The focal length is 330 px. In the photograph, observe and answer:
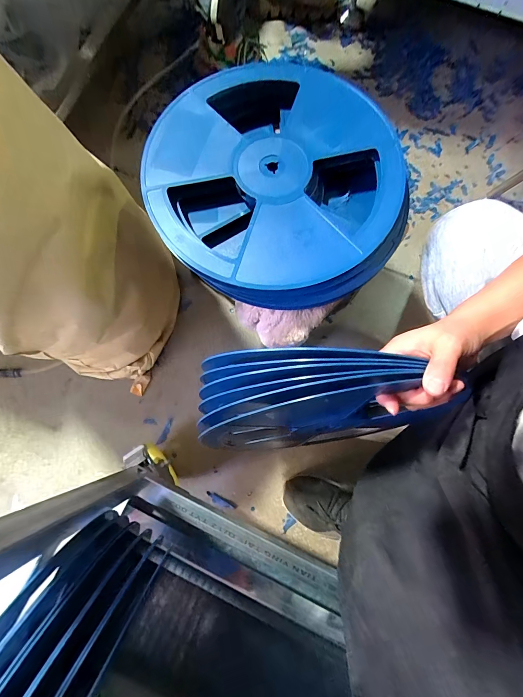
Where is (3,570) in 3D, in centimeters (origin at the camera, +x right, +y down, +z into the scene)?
(-18.1, 15.6, 23.4)

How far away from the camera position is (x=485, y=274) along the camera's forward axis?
43.4 centimetres

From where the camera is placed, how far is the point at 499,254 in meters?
0.430

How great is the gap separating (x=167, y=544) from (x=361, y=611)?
0.278m

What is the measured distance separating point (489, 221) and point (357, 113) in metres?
0.223

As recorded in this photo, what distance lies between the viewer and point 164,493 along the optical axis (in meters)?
0.497

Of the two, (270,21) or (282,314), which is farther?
(270,21)

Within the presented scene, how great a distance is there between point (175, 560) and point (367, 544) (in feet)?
0.899

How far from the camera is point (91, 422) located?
68.2 cm

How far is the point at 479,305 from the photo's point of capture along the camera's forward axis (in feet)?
1.110

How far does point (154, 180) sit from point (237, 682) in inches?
29.98

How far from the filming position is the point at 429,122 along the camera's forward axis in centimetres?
84.6

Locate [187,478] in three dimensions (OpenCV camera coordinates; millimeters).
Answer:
(-149, 263, 672)

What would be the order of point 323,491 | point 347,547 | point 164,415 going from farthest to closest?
point 164,415 > point 323,491 > point 347,547

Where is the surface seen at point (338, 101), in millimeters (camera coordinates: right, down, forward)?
(100, -320, 432)

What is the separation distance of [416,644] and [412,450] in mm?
245

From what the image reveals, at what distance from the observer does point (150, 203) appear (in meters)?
0.408

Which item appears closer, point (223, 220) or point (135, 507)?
point (223, 220)

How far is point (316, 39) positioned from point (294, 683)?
1388mm

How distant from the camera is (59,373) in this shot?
698mm

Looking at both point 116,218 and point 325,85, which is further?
point 116,218

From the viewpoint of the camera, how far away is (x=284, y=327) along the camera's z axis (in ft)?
1.498

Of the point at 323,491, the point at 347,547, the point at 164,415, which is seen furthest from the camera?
the point at 164,415
